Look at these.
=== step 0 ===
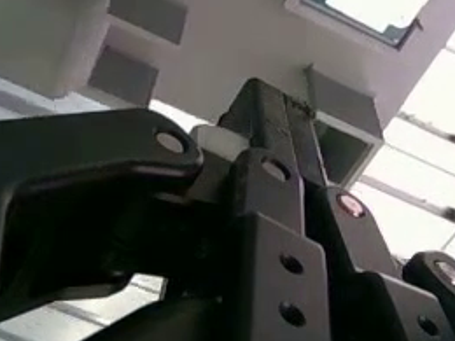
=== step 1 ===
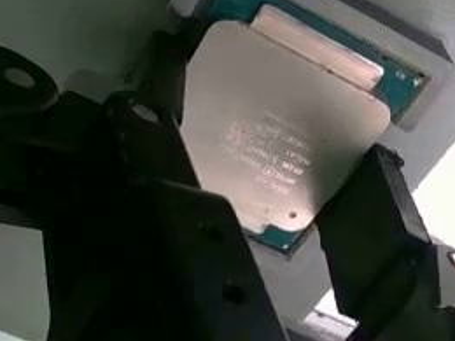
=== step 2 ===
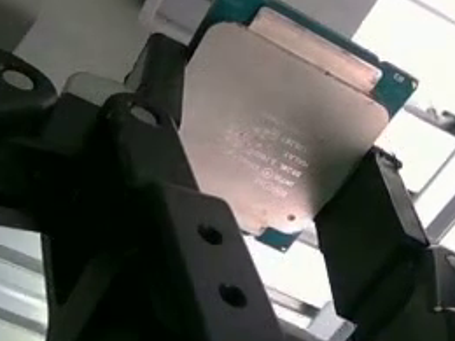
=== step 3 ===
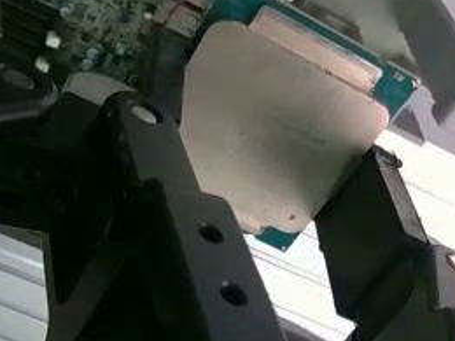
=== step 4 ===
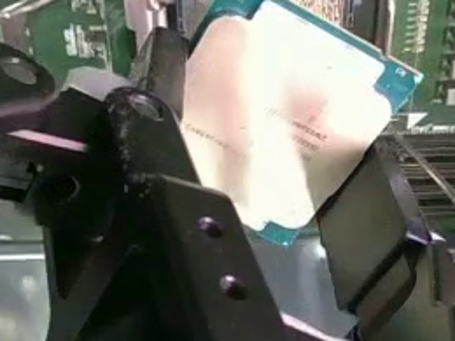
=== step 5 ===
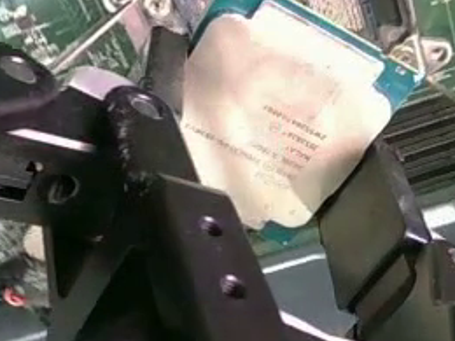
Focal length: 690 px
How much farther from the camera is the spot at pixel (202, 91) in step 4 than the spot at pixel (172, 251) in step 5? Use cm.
6.1 cm.
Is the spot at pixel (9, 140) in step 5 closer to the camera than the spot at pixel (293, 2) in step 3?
Yep.
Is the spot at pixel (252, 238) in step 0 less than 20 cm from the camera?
Yep.
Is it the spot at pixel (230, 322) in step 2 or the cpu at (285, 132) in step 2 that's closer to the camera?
The spot at pixel (230, 322) in step 2.
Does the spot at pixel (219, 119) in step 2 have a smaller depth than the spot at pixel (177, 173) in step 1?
Nope.
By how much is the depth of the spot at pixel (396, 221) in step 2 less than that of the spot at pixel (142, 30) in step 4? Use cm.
10.0 cm.
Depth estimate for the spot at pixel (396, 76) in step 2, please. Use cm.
13.8 cm.
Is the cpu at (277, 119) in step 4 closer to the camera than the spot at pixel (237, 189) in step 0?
Nope.
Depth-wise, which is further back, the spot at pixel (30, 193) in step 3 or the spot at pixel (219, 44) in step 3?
The spot at pixel (219, 44) in step 3.
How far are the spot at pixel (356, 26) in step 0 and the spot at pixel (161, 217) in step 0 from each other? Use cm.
20.3 cm.
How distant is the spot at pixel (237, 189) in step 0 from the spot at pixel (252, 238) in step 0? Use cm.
2.0 cm.
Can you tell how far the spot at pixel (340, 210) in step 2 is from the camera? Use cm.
14.8 cm.
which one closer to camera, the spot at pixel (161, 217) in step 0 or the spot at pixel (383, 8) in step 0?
The spot at pixel (161, 217) in step 0.
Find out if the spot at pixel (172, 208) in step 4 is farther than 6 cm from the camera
Yep.
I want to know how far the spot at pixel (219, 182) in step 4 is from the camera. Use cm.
15.2 cm.
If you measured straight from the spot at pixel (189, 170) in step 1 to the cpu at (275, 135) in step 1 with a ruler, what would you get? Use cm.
4.5 cm.
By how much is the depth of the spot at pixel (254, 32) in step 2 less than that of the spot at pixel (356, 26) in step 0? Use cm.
15.9 cm.
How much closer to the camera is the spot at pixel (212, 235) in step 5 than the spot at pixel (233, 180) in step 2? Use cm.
6.2 cm.
